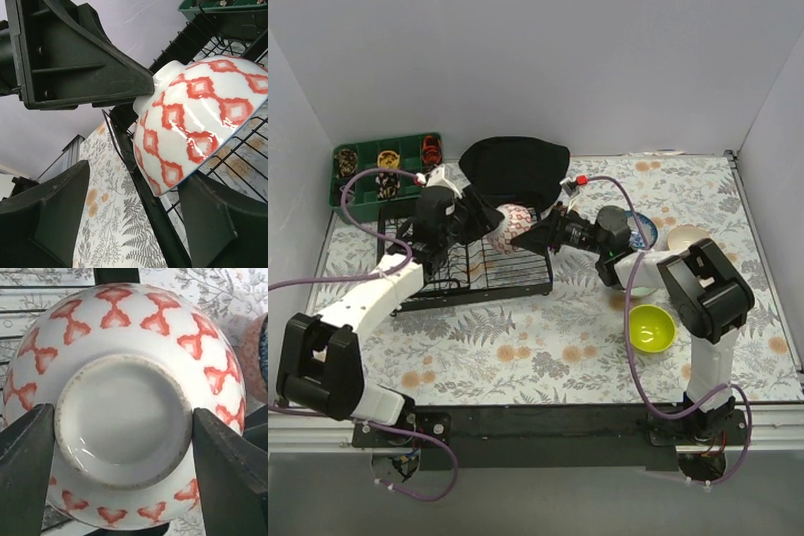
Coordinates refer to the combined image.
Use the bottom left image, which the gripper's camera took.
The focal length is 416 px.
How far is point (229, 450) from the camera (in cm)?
10.0
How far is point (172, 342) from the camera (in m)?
0.155
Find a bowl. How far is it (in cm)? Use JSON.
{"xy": [124, 353], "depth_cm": 15.0}
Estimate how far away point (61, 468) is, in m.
0.158
